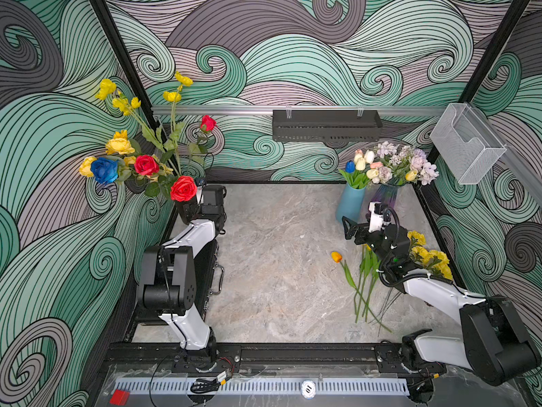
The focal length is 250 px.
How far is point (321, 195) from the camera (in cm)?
119.7
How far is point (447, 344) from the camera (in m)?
0.54
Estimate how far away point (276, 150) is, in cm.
115.2
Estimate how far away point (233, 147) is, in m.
1.14
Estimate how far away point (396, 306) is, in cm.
85.2
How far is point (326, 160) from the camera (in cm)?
119.9
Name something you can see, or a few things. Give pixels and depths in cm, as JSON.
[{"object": "yellow tulip single stem", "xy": [366, 263], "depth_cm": 94.2}, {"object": "orange tulip stem", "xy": [336, 257], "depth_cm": 95.1}, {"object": "black corner frame post", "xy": [431, 158], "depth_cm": 114.2}, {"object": "black base rail", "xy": [393, 361], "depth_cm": 73.7}, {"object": "pink lilac flower bunch", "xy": [397, 163], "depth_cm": 89.8}, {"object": "colourful tulip bunch", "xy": [363, 167], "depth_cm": 86.0}]
